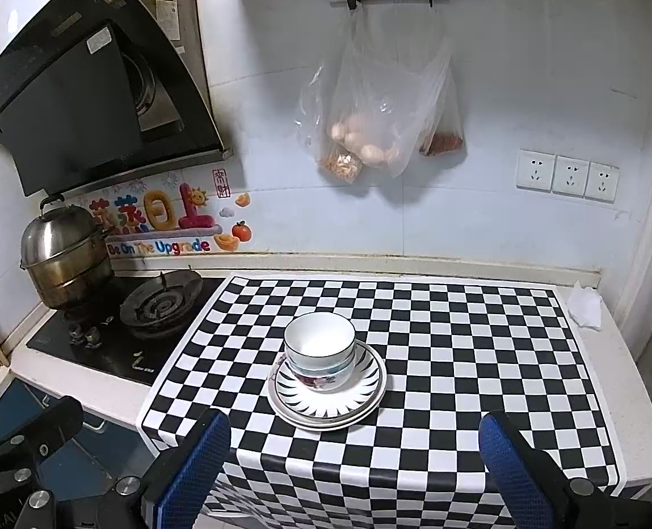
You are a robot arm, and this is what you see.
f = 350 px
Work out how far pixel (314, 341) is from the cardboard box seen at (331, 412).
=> No cardboard box in view, so I can't say.
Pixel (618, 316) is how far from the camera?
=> Around 646 millimetres.
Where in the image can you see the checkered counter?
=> (470, 341)
